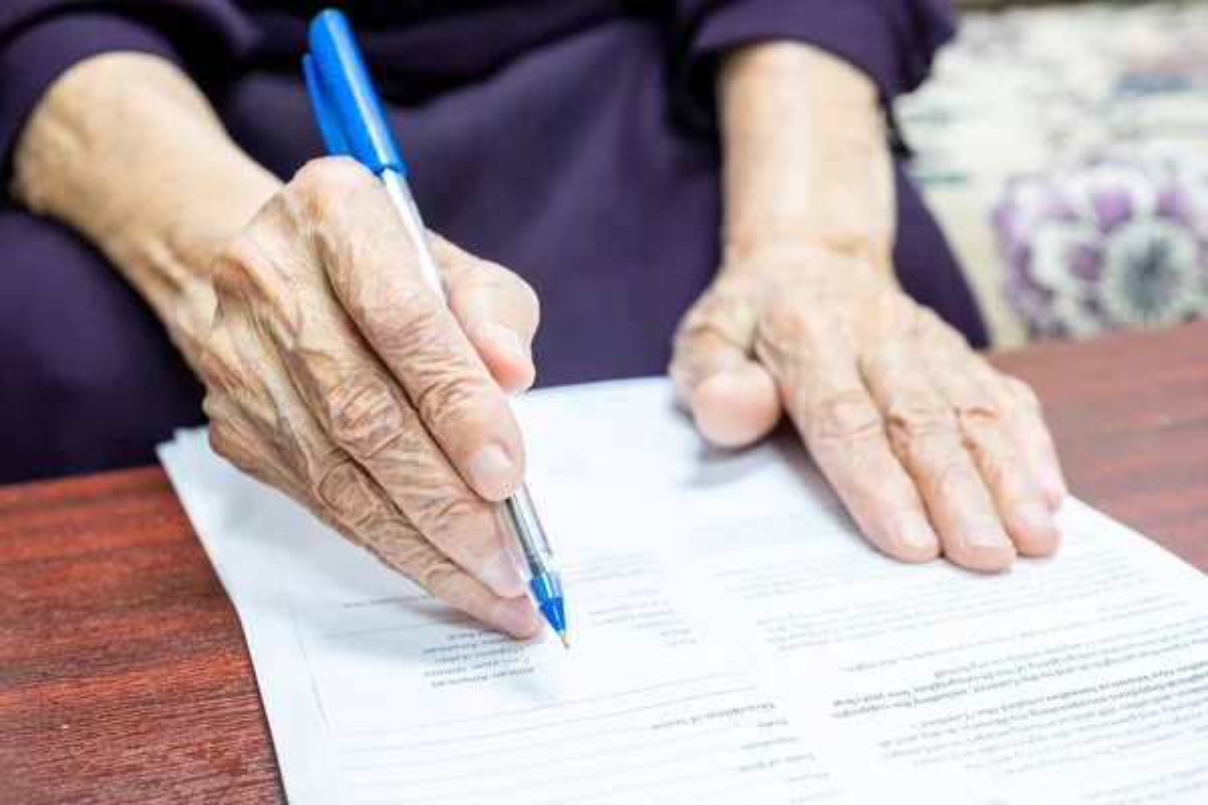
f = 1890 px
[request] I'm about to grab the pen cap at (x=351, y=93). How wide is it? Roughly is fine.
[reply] 1 centimeter.
